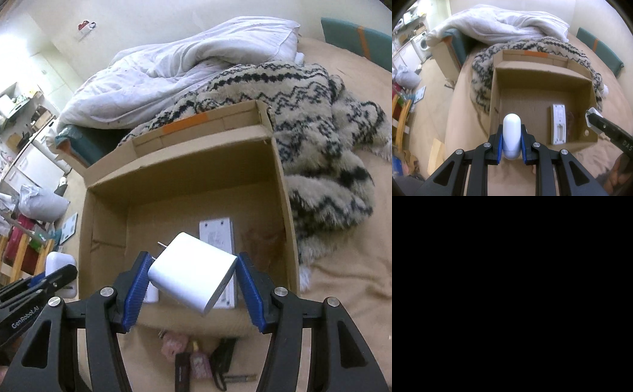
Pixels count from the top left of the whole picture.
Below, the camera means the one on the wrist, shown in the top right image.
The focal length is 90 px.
check: width of the capsule near (512,135) < 0.39 in? Yes or no?
no
Work out which of the capsule near (512,135) and the box near (542,78) is closer to the camera.
the capsule
